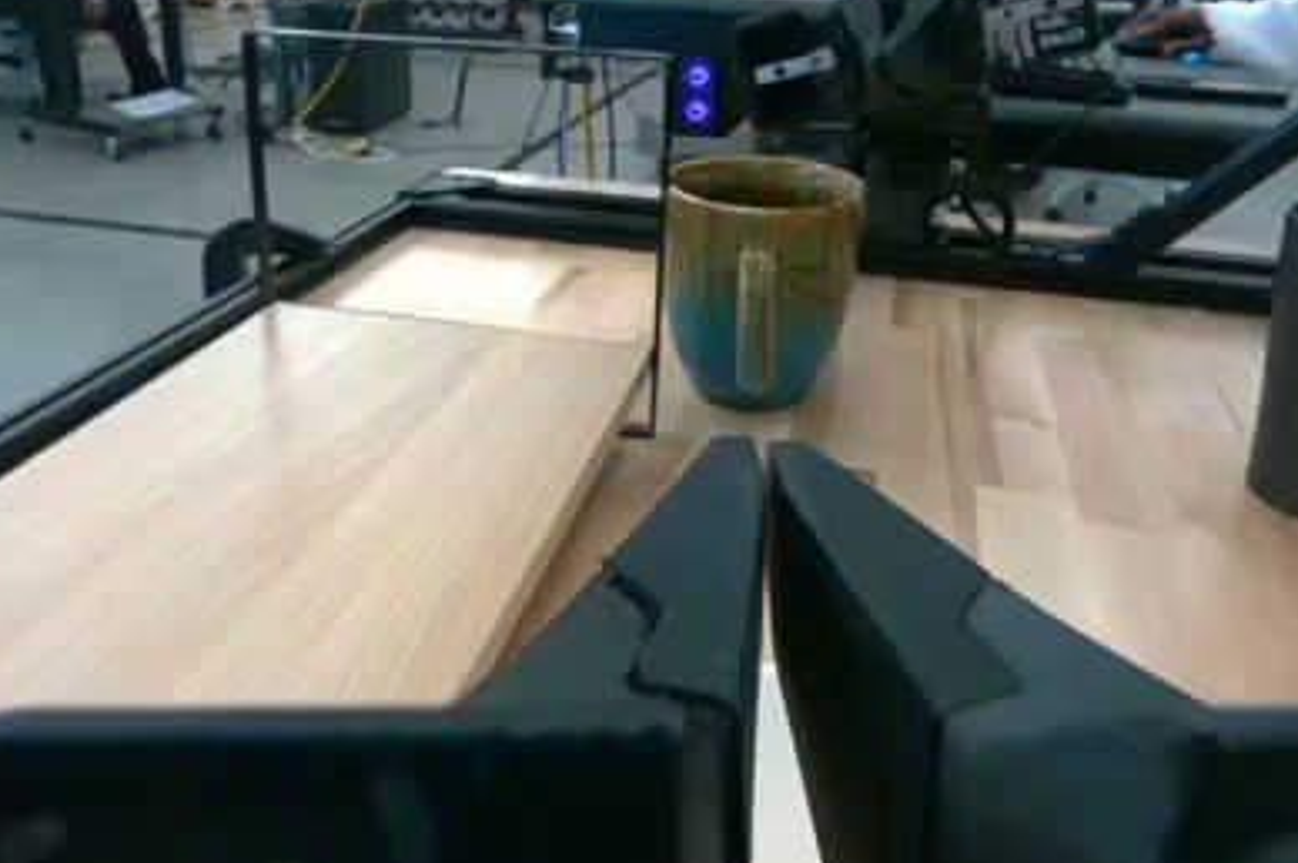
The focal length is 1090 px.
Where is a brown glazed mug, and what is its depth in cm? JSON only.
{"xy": [764, 215], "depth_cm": 48.6}
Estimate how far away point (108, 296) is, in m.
2.62
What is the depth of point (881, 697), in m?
0.07
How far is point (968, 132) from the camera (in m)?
0.72
